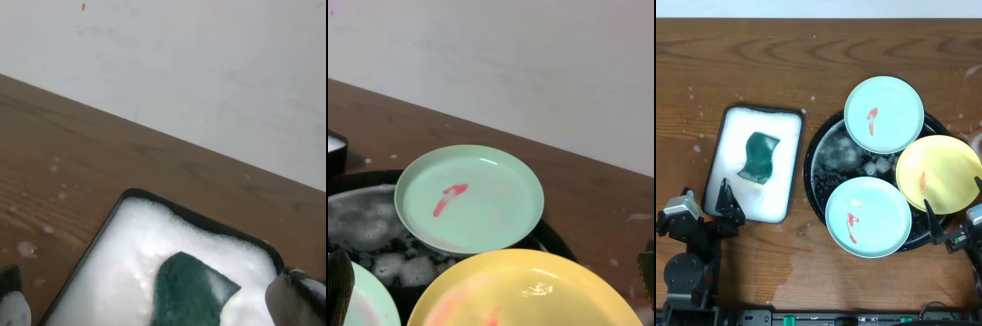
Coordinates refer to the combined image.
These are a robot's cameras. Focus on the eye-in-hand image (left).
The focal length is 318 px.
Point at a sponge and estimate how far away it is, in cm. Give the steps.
Position in the image: (189, 294)
Opposite edges: (154, 297), (219, 320)
Span in the image = sqrt((219 - 154)**2 + (320 - 297)**2) = 69 px
Real span ~ 5.8 cm
Distance from the camera = focal length * real span / span in the image = 318 * 5.8 / 69 = 26.7 cm
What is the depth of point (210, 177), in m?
0.54
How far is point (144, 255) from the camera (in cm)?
30.2
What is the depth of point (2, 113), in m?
0.49
